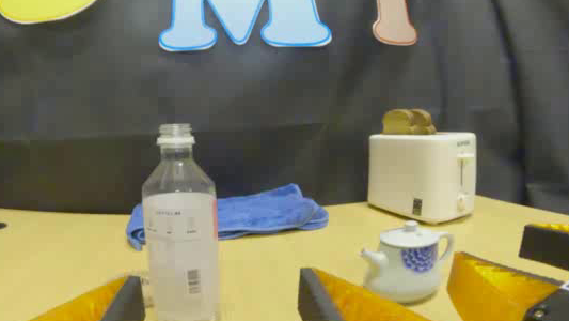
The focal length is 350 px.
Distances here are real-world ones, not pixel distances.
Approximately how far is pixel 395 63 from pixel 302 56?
0.24 meters

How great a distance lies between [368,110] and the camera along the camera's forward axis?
2.537 ft

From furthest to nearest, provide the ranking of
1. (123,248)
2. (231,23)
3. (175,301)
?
1. (231,23)
2. (123,248)
3. (175,301)

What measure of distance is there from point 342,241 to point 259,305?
0.24 metres

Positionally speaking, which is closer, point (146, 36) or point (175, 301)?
point (175, 301)

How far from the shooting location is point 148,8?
0.64 m

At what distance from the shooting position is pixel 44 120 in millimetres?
604

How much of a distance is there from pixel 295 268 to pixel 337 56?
537mm

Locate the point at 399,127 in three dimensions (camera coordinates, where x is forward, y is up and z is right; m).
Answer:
(0.663, 0.069, 0.236)

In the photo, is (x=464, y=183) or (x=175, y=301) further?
(x=464, y=183)

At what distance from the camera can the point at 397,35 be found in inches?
30.72

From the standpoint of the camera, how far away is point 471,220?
55.3cm

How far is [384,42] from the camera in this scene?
77.2cm

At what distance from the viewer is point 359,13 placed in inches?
29.62

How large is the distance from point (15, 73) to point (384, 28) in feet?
2.96

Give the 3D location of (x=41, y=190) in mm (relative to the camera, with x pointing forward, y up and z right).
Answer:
(622, -92, -537)

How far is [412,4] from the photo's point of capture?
78.9 cm

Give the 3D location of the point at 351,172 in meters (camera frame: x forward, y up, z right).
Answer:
(0.780, -0.034, 0.157)

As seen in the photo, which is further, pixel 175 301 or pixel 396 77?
pixel 396 77

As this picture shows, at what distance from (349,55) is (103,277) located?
2.304ft

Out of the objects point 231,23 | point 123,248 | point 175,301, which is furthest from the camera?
point 231,23

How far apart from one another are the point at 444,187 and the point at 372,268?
0.964ft

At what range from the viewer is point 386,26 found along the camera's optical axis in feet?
2.53
